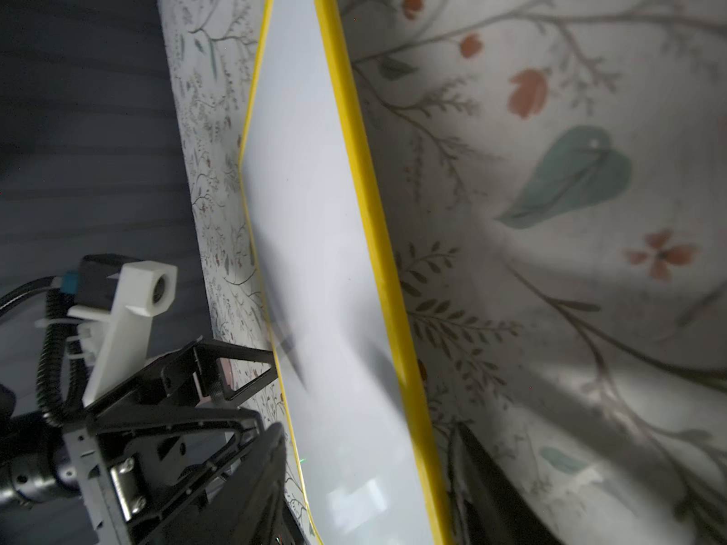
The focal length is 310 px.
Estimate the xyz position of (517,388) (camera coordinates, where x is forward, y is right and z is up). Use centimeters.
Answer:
(10.1, 5.1, -3.6)

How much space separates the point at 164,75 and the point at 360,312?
575 millimetres

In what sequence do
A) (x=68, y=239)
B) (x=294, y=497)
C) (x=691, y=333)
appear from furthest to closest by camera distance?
(x=68, y=239) > (x=294, y=497) > (x=691, y=333)

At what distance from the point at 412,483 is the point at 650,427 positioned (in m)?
0.08

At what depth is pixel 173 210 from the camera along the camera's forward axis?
54.0cm

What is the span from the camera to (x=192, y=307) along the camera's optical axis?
0.60 m

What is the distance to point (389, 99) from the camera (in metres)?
0.12

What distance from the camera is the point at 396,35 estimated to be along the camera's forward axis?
11.3cm

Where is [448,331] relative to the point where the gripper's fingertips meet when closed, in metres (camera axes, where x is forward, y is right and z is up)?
(0.024, 0.031, 0.028)

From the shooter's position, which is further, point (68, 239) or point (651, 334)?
point (68, 239)

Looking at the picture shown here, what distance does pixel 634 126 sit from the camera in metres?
0.07

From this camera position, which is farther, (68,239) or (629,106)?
(68,239)

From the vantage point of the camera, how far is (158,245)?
540 mm

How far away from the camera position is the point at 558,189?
0.08 meters

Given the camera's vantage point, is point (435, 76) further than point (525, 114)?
Yes

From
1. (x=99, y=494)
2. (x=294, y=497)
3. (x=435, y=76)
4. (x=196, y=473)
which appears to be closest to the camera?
(x=435, y=76)

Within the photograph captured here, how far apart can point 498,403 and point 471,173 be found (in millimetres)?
75

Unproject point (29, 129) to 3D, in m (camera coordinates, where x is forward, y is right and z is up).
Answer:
(0.420, -0.451, 0.181)

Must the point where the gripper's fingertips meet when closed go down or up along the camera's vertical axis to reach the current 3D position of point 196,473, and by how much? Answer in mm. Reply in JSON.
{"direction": "down", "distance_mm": 55}

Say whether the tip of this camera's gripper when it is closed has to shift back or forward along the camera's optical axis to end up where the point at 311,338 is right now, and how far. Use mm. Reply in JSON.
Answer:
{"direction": "forward", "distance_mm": 94}

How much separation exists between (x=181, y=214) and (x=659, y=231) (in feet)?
2.05

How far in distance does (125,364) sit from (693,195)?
0.27 meters

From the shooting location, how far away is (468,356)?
115mm

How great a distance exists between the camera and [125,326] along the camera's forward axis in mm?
197

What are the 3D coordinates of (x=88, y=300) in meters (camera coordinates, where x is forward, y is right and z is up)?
(0.194, -0.170, -0.016)

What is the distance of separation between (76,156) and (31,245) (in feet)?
0.44

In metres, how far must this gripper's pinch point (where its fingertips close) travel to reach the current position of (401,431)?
0.02
